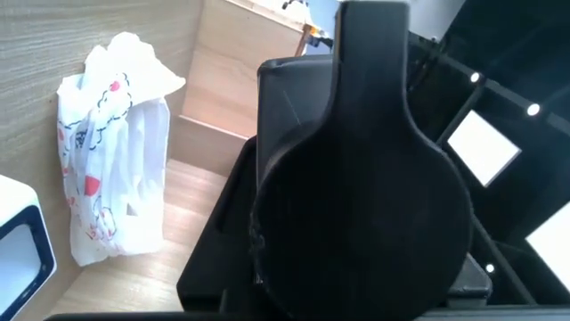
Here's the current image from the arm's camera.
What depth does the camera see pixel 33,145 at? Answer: approximately 303 millimetres
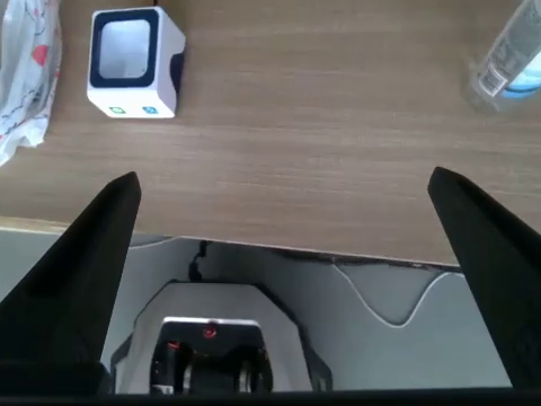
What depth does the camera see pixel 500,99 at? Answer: approximately 358 millimetres
